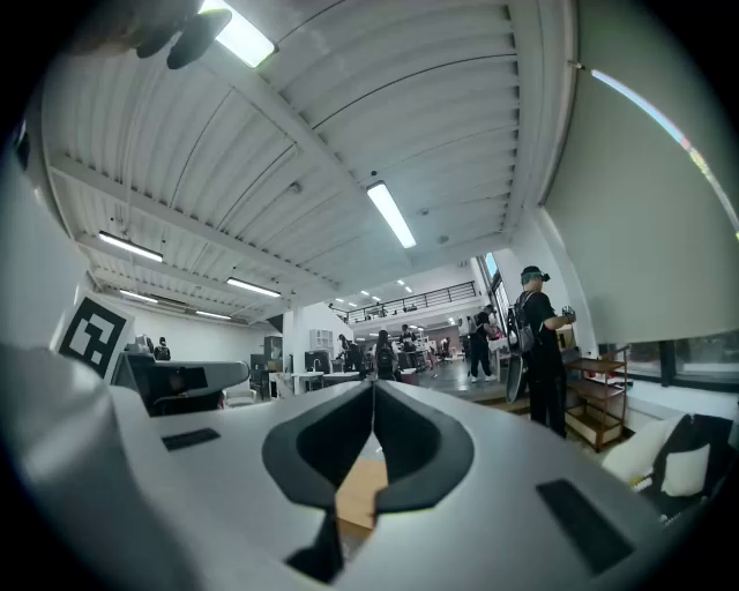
[request] Next: depth of the point at [273, 283] minus depth of the point at [424, 194]. In centimetres, please. No need to be exact.
[reply] 172cm.
[request] From where this photo was taken, how far away is the point at [255, 156]? In centimetres, please. No need to be exact.
[reply] 117cm.
[request] need distance the point at [463, 159] to the point at [367, 282]
In centimetres, please. No need to be exact.
[reply] 286cm.
